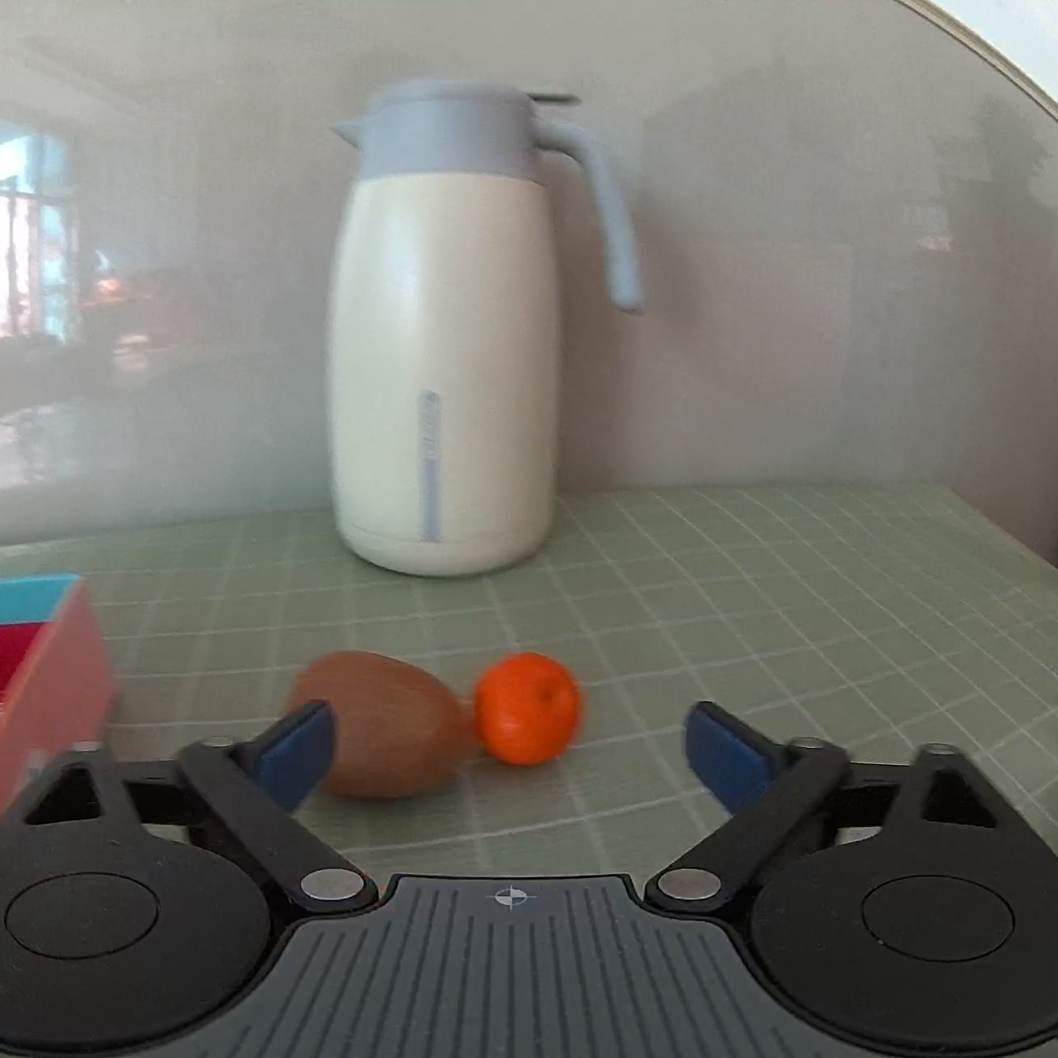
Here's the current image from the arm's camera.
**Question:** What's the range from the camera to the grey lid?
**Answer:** 9.3 inches

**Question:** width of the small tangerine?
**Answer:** 1.4 inches

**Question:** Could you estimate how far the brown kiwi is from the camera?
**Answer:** 6.8 inches

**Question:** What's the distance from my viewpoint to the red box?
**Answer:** 5.8 inches

